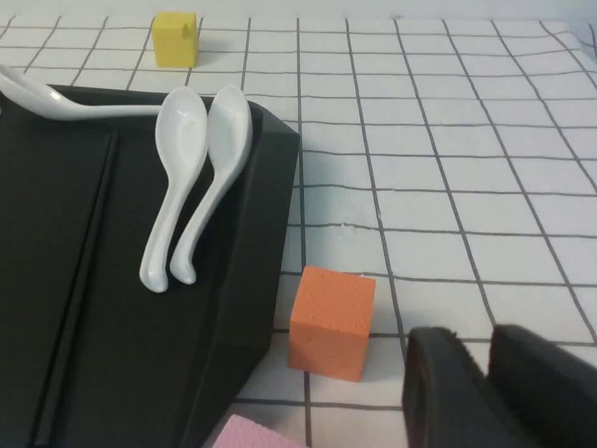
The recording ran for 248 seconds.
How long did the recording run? 248 seconds
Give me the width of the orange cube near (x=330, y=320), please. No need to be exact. 3 cm
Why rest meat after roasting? Resting helps the meat keep its juices when it is cut.
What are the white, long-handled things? Spoons
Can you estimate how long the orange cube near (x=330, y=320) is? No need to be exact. 5 cm
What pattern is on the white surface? A grid of dark lines
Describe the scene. A black tray holding white plastic spoons sits on a white surface marked with dark grid lines. An orange block and a yellow block rest on the surface near it, and part of a pink object shows at the bottom edge. Dark gripper fingers are visible at the lower right.
